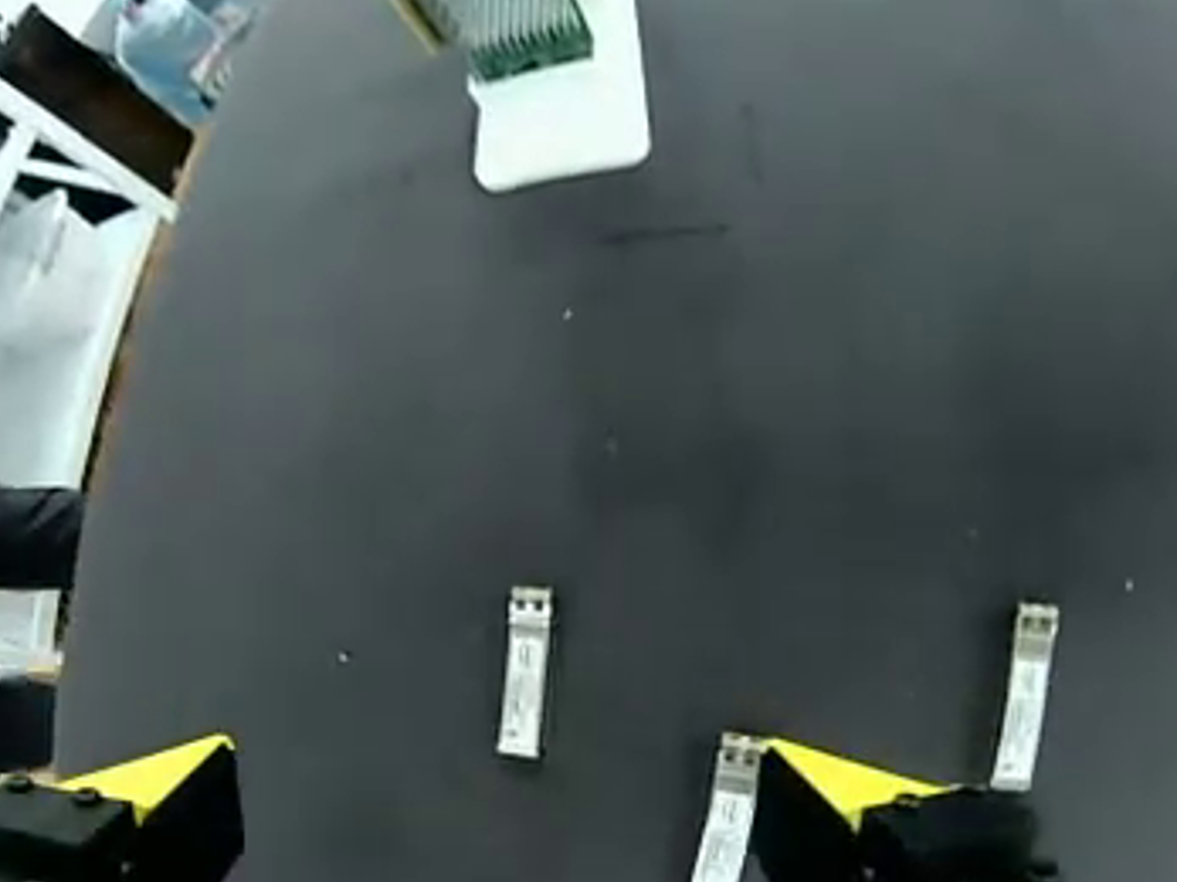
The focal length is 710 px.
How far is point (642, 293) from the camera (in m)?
0.259
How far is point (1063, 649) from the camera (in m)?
0.166
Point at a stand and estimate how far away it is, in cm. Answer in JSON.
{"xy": [564, 123], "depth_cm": 29.3}
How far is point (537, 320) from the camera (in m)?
0.274
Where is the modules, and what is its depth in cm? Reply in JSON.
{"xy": [527, 673], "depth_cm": 23.4}
